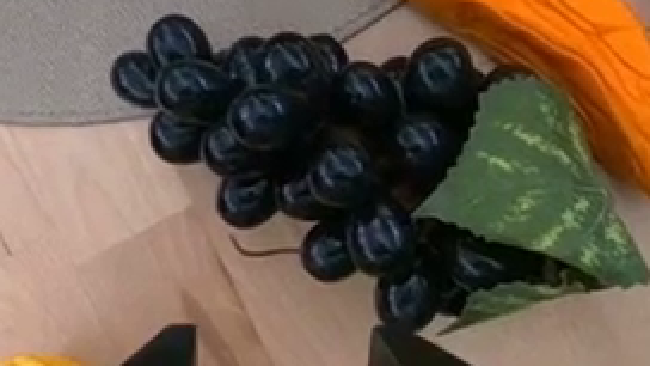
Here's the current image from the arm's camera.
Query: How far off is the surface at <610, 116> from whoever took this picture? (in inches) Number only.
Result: 8.4
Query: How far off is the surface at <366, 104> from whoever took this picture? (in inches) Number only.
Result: 7.9
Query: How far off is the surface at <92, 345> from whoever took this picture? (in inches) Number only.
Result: 10.0
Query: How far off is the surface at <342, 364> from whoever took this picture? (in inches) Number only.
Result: 9.5
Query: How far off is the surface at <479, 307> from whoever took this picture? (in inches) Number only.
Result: 7.9
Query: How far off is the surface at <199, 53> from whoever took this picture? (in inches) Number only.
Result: 8.4
